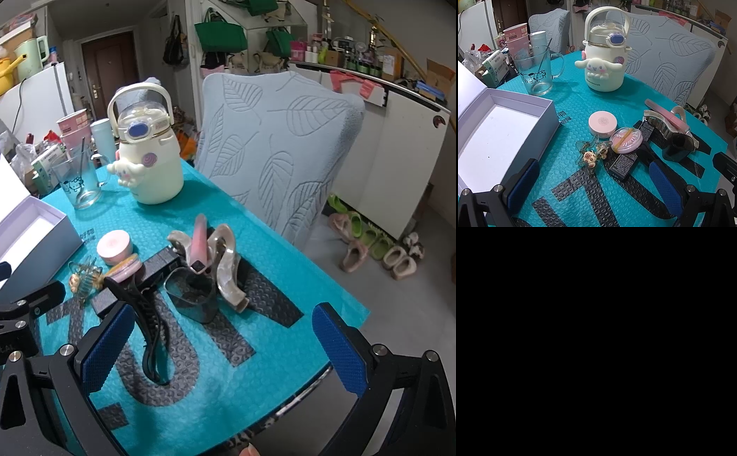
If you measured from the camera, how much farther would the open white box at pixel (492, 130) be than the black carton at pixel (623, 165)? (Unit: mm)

51 mm

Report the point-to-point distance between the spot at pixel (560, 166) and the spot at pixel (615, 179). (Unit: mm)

88 mm

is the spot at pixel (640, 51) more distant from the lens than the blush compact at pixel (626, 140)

yep

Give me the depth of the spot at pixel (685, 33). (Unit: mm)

317 mm

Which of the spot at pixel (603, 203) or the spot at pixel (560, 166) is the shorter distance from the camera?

the spot at pixel (603, 203)

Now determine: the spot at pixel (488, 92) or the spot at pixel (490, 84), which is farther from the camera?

the spot at pixel (490, 84)

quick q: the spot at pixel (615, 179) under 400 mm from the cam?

yep

